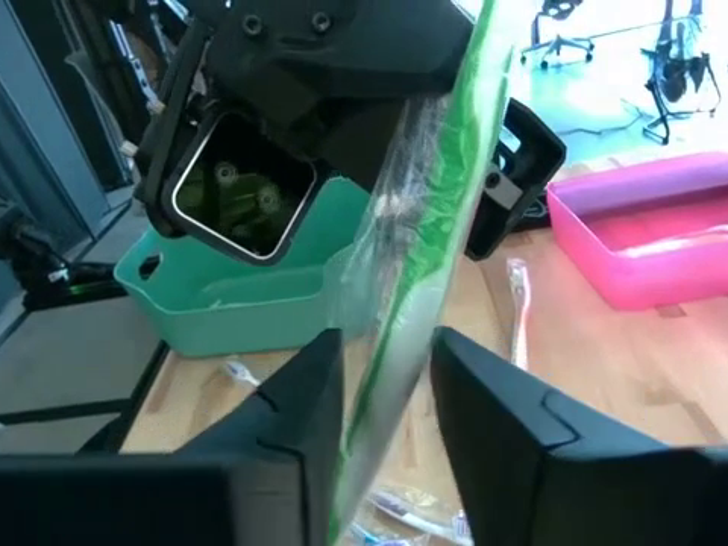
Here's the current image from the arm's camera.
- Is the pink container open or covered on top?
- Open
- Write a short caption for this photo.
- Robot gripper above a wooden table
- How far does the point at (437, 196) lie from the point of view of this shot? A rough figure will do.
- about 94 millimeters
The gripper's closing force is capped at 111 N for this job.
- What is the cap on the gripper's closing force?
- 111 N
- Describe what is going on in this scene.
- Dark gripper fingers are around a green and white item with clear plastic, above a wooden table. Toothbrushes lie on the table, with a teal bin and a pink bin behind them. Other black robotic equipment hangs into view at the top, and an office chair is visible in the bright background.
